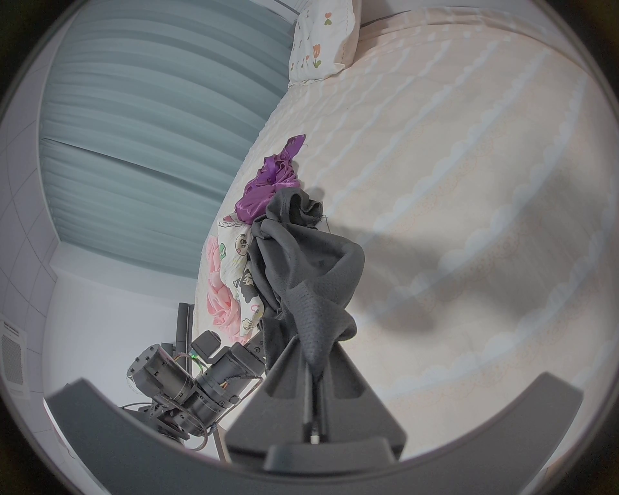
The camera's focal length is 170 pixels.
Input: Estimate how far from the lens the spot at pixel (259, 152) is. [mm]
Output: 724
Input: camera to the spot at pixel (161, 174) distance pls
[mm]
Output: 1158
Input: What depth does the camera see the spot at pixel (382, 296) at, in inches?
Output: 6.1
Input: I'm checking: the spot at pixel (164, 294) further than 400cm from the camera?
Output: No.
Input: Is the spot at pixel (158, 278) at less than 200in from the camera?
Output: Yes.
